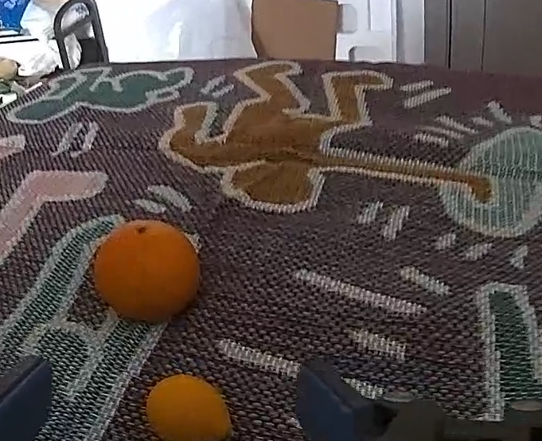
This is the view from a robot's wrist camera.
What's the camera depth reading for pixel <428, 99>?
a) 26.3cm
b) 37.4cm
b
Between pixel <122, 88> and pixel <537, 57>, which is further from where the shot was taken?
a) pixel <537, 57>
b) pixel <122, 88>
a
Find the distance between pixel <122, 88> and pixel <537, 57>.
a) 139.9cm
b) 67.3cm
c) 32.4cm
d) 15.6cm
a
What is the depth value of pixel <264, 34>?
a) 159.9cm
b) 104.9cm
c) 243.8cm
a
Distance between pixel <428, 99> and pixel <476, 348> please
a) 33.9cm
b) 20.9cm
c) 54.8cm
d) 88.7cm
b
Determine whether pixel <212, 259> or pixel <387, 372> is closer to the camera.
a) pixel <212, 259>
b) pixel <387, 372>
b
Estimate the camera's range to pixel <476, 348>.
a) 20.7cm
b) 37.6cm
a
